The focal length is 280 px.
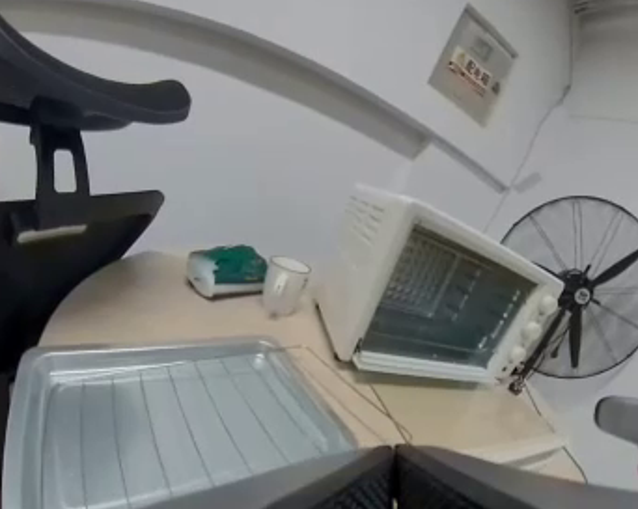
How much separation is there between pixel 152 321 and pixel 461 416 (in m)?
0.494

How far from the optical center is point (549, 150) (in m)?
1.382

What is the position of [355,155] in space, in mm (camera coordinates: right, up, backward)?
(169, 500, -1415)

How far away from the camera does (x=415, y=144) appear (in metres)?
1.457

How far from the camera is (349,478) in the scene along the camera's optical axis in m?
0.068

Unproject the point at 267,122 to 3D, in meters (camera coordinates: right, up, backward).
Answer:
(-0.242, 0.598, -1.285)

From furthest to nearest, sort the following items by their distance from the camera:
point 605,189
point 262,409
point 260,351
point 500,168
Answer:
point 500,168, point 605,189, point 260,351, point 262,409

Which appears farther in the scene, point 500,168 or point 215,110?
point 500,168

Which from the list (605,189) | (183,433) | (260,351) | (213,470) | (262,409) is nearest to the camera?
(213,470)

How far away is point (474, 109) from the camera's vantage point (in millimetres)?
1356

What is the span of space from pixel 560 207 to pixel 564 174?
2.434 ft

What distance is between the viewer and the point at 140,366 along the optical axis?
0.289 metres

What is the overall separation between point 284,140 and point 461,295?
107.3cm

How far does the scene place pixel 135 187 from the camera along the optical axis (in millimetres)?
1216

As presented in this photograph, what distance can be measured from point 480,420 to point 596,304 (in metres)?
0.946

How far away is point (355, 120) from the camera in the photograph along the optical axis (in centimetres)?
136.1

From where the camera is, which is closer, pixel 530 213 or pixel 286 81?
pixel 530 213

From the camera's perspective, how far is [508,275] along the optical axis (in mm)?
502

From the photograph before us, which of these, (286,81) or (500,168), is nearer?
(286,81)

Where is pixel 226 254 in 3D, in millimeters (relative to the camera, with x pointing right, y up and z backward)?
(-170, 3, -530)

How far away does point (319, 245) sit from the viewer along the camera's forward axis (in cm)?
150.6

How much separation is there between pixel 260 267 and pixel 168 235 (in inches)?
37.45

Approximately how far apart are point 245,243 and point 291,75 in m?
0.800
